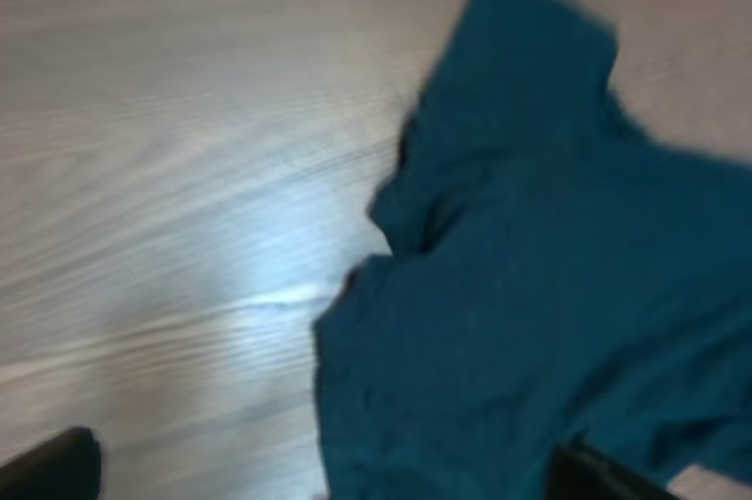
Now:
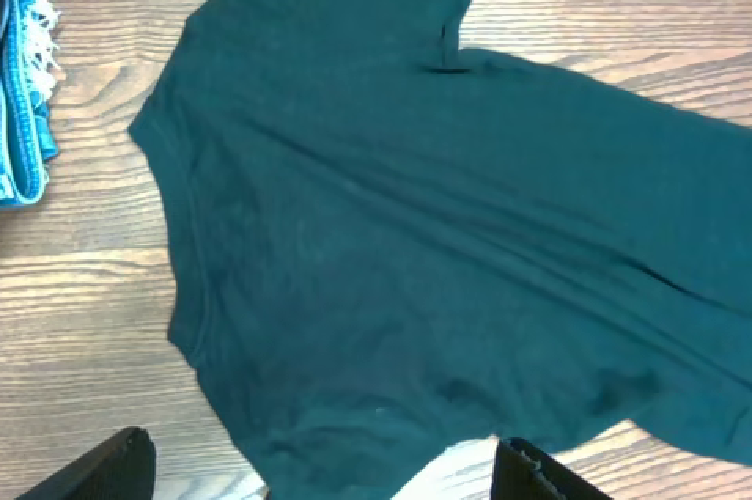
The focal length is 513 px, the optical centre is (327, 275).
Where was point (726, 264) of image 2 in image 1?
[590, 274]
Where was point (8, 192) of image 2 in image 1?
out of view
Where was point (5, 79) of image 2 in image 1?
out of view
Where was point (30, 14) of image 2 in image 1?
out of view
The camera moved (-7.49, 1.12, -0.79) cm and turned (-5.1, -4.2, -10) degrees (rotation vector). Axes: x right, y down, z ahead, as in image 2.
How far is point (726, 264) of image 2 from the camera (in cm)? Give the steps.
Match in image 1: (590, 274)
Lens distortion: small
Corrected for the turn = (590, 274) rotated by (5.1, 4.2, 10) degrees = (639, 279)
Disparity in x = 639 - 726 = -87 px
Pixels from centre = 639 - 327 = 312 px
Depth = (focal length * move right - pixels from centre * move ahead) / disparity = (513 * (-7.49) - 312 * (-0.79)) / (-87) = (-3842.37 - (-246.48)) / (-87) = -3595.89 / (-87) = 41.3 cm
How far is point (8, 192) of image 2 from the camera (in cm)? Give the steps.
Match in image 1: out of view, so can't triangulate
Estimated depth: about 27.8 cm
